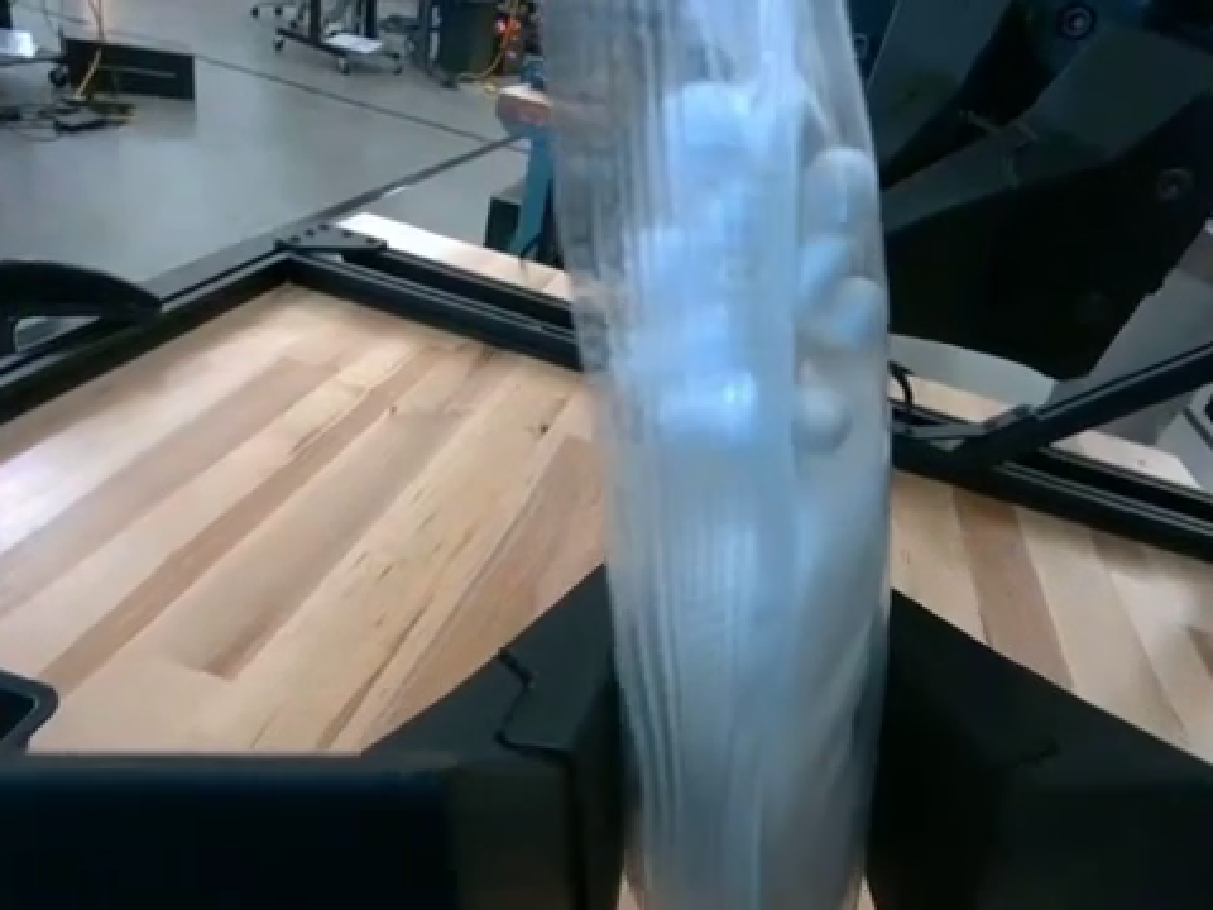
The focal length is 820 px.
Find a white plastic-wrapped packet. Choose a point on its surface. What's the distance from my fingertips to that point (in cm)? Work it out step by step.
Where the fingertips would meet: pixel (726, 606), depth ≈ 11.0 cm
White plastic-wrapped packet: pixel (713, 163), depth ≈ 6.6 cm
Ahead = object depth - fingertip depth = 6.6 - 11.0 = -4.4 cm
Right of the fingertips ≈ -0.5 cm
Down from the fingertips ≈ -4.3 cm
Straight-line distance = sqrt(ahead^2 + right^2 + down^2) = sqrt((-4.4)^2 + (-0.5)^2 + (-4.3)^2) = 6.2 cm
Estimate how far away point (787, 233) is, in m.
0.068
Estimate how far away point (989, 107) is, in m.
0.149
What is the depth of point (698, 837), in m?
0.073
